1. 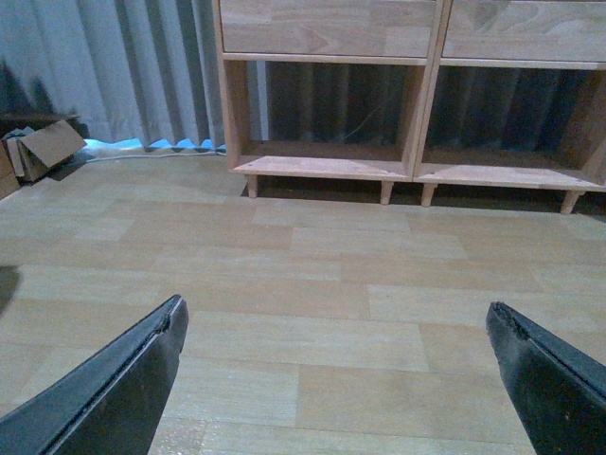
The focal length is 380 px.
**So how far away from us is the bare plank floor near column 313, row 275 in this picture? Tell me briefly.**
Close to 94.7 cm.

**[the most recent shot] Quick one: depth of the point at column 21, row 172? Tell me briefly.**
Estimated at 132.3 cm.

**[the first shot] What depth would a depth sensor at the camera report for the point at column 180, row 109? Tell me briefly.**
Approximately 153.1 cm.

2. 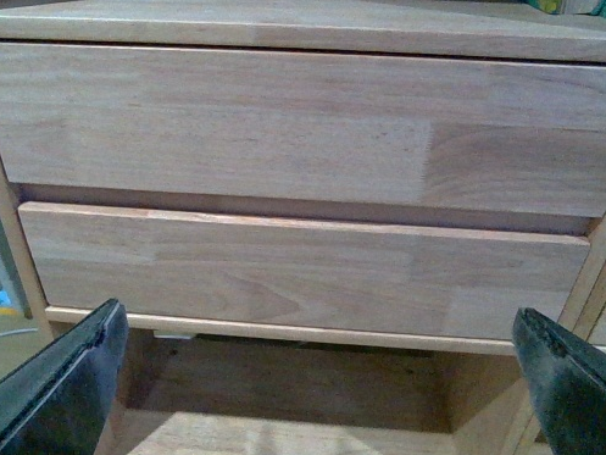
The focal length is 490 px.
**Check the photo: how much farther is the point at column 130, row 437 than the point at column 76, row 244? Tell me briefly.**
Approximately 28.4 cm.

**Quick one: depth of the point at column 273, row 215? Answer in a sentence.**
The camera is 46.1 cm from the point at column 273, row 215.

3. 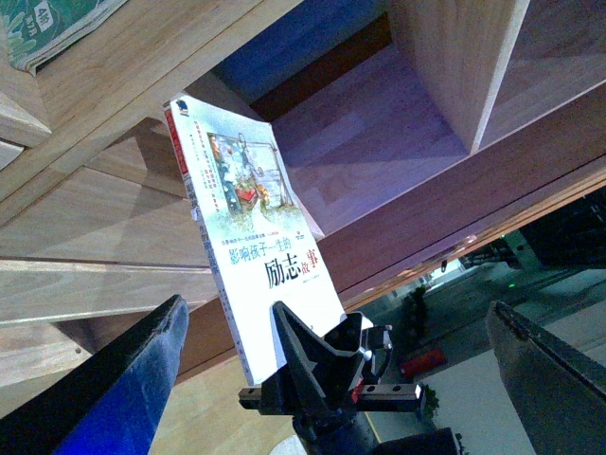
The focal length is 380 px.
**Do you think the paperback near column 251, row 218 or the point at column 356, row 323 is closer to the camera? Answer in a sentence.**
That's the paperback near column 251, row 218.

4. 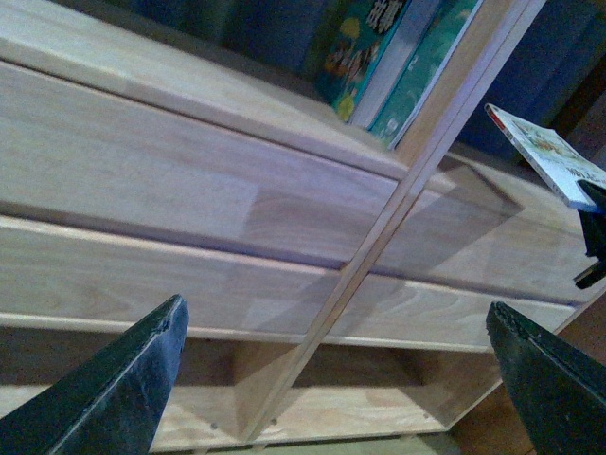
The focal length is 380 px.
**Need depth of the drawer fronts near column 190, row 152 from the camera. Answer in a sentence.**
It's 36.7 cm away.

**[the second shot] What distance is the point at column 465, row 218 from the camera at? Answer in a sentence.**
The camera is 45.5 cm from the point at column 465, row 218.

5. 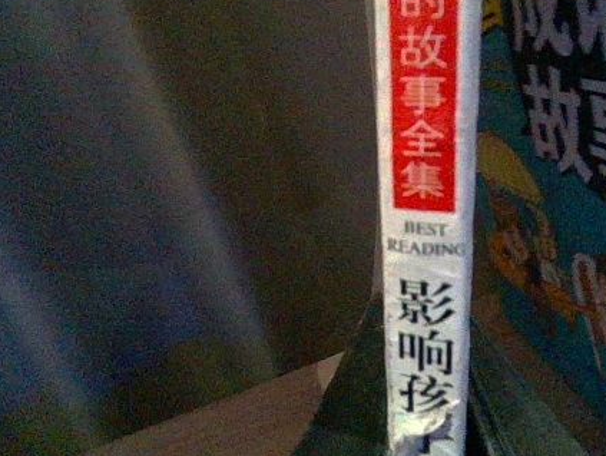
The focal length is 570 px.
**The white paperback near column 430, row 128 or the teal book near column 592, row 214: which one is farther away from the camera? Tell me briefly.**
Probably the teal book.

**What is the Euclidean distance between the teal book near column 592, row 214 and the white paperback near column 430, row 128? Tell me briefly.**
Straight line: 14.7 cm.

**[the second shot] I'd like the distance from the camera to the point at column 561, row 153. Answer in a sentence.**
It's 40.6 cm away.

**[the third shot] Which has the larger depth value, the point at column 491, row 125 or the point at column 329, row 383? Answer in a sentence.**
I'd go with the point at column 491, row 125.

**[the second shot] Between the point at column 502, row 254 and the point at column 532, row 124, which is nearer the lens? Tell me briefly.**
The point at column 532, row 124, I think.

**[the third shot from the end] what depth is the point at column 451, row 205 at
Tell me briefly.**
Close to 81.3 cm.

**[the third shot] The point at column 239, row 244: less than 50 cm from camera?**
Yes.

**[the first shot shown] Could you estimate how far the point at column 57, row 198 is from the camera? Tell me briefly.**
128.8 cm.

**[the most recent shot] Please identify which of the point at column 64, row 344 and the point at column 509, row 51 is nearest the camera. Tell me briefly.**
the point at column 509, row 51

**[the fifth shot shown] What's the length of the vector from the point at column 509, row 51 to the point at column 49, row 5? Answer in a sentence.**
That's roughly 29.5 cm.

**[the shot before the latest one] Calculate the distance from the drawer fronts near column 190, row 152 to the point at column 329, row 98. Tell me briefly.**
Just about 27.7 cm.

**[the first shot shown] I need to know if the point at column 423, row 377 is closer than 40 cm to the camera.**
No.

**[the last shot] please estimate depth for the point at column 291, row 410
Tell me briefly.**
Estimated at 33.3 cm.

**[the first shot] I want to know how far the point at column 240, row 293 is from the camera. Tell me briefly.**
Depth: 88.6 cm.

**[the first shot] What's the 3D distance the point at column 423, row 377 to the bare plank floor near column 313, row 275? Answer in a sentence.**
I get 35.7 cm.

